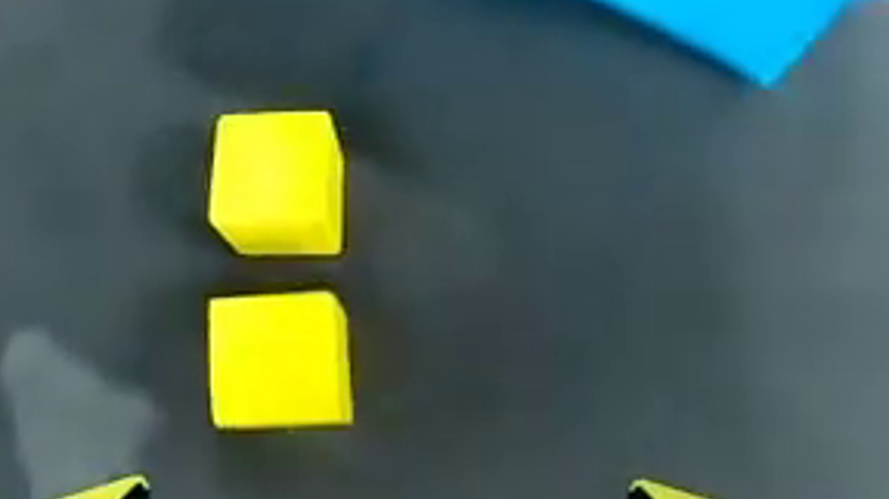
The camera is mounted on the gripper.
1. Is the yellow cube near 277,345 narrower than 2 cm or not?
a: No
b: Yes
a
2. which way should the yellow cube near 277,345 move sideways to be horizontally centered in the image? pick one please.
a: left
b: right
b
